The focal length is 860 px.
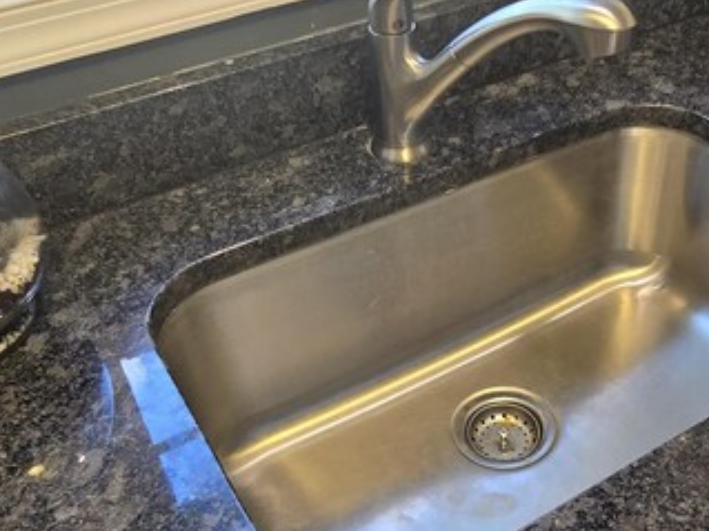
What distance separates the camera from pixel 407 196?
2.97 ft

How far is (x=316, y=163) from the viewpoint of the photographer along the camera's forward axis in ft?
3.09

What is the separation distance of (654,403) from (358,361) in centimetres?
33

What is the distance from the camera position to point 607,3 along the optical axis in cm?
71

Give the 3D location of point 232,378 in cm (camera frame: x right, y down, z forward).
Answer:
(-12, 12, 89)

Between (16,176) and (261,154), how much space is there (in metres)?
0.24

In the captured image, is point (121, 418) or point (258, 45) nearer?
point (121, 418)

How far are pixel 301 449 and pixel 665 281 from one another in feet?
1.61

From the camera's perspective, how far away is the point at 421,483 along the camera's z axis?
2.87 ft

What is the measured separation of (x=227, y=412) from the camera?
35.3 inches

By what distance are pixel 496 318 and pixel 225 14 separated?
17.9 inches

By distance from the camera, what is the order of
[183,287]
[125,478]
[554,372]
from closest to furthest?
[125,478], [183,287], [554,372]

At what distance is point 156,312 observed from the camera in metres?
0.79

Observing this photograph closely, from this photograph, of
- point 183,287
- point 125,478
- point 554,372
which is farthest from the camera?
point 554,372

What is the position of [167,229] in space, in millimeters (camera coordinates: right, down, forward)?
(-179, -34, 870)

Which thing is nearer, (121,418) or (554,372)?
(121,418)

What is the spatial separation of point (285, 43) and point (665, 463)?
1.88ft

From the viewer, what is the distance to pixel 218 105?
0.89m

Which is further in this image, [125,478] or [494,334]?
[494,334]

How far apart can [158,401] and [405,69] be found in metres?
0.41

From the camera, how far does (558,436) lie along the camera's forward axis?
0.91 metres

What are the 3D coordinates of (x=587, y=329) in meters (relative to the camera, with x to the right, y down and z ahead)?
(0.28, 0.08, 1.02)

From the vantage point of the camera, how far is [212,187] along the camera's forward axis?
92 centimetres
